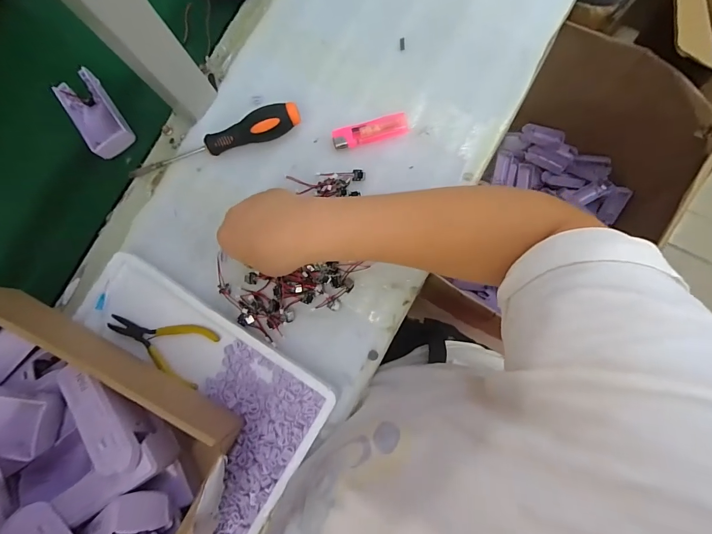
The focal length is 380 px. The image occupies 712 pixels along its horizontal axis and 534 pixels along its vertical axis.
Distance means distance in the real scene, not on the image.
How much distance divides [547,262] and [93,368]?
35.5 centimetres

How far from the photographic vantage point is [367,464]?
24.2 centimetres

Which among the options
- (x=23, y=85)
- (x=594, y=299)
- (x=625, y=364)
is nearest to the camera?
(x=625, y=364)

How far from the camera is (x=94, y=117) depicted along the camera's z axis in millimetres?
455

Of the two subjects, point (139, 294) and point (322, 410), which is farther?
point (139, 294)

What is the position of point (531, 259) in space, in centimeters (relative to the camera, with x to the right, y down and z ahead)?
(12.1, -0.5, 26.0)

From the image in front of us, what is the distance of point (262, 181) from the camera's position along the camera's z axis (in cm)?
40.9

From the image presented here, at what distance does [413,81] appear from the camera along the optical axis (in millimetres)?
410

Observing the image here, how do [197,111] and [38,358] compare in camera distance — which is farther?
[197,111]

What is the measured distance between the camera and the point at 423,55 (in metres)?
0.411

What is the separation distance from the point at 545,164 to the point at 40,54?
104.9 centimetres

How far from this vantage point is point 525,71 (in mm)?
397

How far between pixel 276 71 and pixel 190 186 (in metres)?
0.162

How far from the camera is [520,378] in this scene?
9.03 inches

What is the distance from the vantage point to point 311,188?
1.319 feet

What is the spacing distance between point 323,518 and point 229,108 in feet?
1.321

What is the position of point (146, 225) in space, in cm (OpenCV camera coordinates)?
(-23.0, -4.6, 41.4)

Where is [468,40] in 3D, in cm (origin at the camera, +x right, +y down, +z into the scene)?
(12.1, -24.4, 40.6)

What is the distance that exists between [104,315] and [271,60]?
33.1cm

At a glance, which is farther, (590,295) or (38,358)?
(38,358)

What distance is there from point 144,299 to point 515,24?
48.8 cm

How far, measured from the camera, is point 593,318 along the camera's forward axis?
0.663 feet

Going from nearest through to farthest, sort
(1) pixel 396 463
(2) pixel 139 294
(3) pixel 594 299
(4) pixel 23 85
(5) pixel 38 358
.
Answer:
(3) pixel 594 299
(1) pixel 396 463
(5) pixel 38 358
(2) pixel 139 294
(4) pixel 23 85
